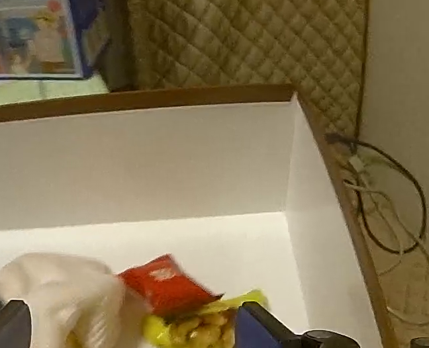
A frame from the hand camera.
Query: Distance of the box @ column 82, row 165 from the lens?
A. 0.212 meters B. 0.337 meters
Result: B
Query: is the camera less than 0.1 meters away from point column 32, row 181
A. Yes B. No
Result: B
Query: Camera-to-point column 94, row 167 range?
A. 0.338 meters B. 0.180 meters C. 0.096 meters D. 0.051 meters
Result: A
Query: distance from camera to point column 122, row 100?
A. 0.308 meters B. 0.537 meters
Result: A
Query: Between point column 148, row 345 and point column 327, row 28, what's closest to the camera?
A. point column 148, row 345 B. point column 327, row 28
Result: A
